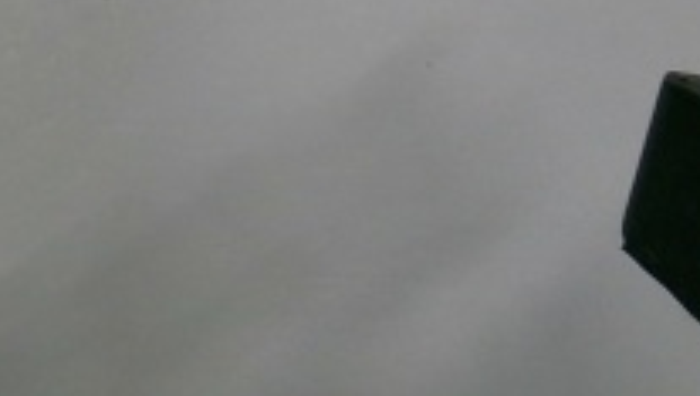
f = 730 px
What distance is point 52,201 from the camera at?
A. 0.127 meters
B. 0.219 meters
A
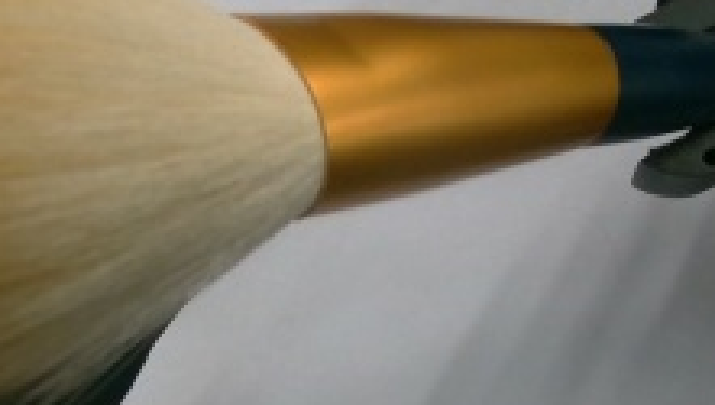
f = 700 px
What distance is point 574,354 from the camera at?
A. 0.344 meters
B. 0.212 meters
B
